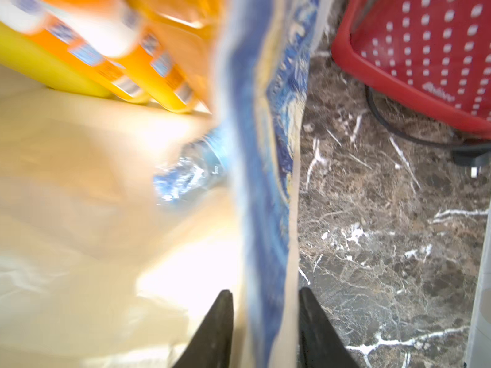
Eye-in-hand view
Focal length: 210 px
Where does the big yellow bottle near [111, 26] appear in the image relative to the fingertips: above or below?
above

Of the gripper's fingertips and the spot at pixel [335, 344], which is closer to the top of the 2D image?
the gripper's fingertips

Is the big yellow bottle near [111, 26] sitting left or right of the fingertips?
left

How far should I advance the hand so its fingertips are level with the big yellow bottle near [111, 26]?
7.9 centimeters

